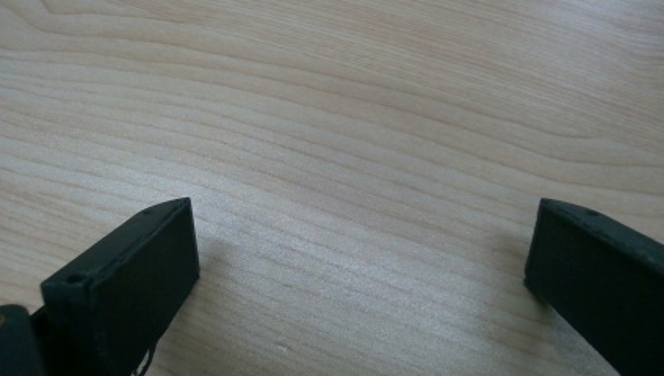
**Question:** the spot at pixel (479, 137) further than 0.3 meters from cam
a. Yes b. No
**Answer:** b

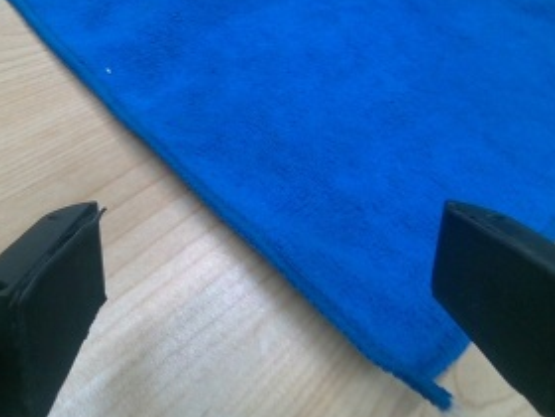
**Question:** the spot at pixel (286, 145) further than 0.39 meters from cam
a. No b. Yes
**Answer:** a

